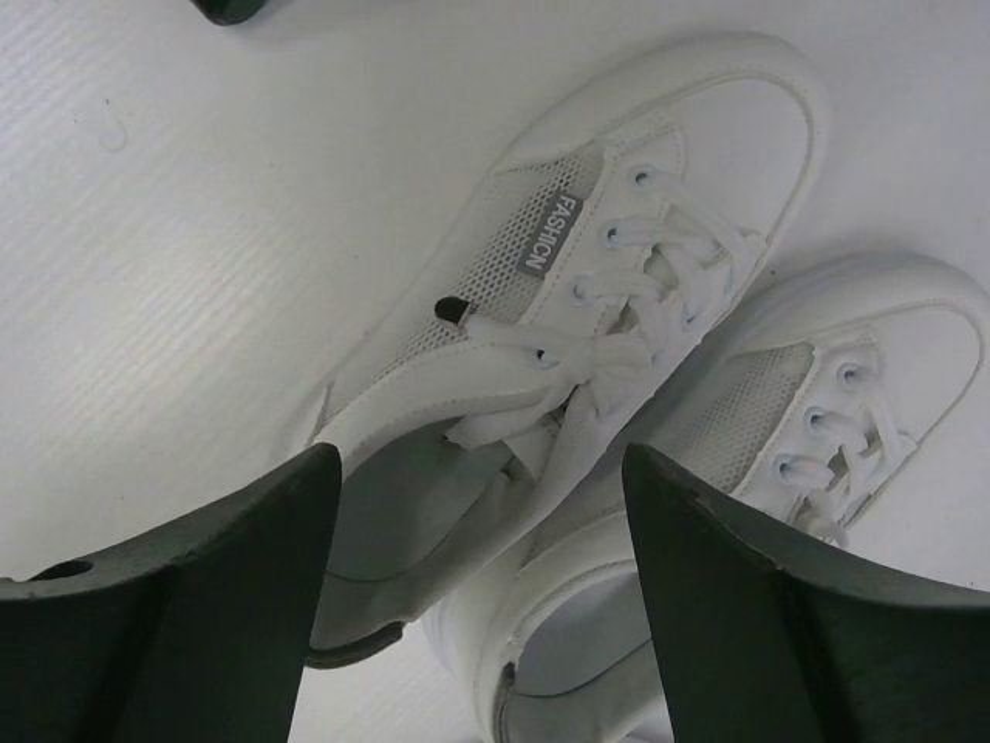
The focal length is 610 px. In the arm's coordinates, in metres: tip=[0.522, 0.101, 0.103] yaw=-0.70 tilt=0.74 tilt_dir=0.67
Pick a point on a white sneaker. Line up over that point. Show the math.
White sneaker: at (627, 220)
Spot straight below the gripper: (472, 446)
Gap right in the image ~ 0.043 m
Gap up in the image ~ 0.060 m
Image right, in the arm's axes = (cos(yaw), sin(yaw)) = (cos(-0.70), sin(-0.70)) = (0.765, -0.644)
Image up, in the arm's axes = (-sin(yaw), cos(yaw)) = (0.644, 0.765)
Move = gap right * image right + gap up * image up = 0.043 * (0.765, -0.644) + 0.060 * (0.644, 0.765) = (0.072, 0.018) m
Target = tip + move = (0.522, 0.101) + (0.072, 0.018) = (0.594, 0.119) m
Distance to move = sqrt(0.072**2 + 0.018**2) = 0.074 m
Lined up before the move (within 0.02 m)? 0.074 >= 0.02, so no
